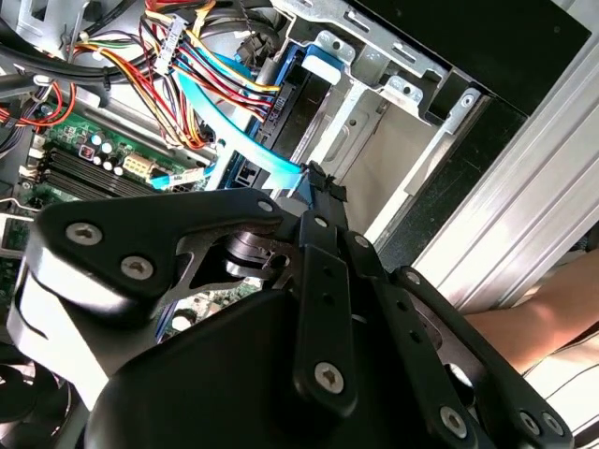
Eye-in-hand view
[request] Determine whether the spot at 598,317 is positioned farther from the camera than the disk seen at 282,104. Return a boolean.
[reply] true
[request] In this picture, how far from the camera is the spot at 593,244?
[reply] 50.7 centimetres
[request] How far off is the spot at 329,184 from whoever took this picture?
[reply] 16.0 centimetres
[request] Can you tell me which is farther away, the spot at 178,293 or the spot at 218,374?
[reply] the spot at 178,293
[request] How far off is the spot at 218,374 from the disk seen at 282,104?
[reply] 12.5 centimetres
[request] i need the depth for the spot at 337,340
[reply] 7.2 centimetres
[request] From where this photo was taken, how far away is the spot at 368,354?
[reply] 8.3 centimetres
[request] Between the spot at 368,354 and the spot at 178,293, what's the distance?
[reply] 4.9 centimetres
